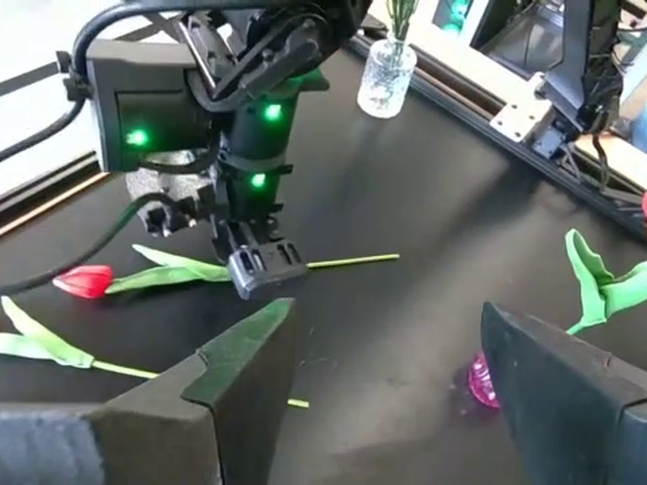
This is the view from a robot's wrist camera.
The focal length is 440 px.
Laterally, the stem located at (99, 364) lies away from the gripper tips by 22.9 cm to the left.
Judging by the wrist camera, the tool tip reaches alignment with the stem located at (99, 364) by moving down.
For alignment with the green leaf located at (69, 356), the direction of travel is left.
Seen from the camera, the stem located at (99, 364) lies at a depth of 37.0 cm.
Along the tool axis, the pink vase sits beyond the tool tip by 24.7 cm.
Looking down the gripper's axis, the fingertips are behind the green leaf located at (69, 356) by 21.3 cm.
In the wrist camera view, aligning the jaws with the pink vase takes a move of 10.4 cm to the right and 20.9 cm down.
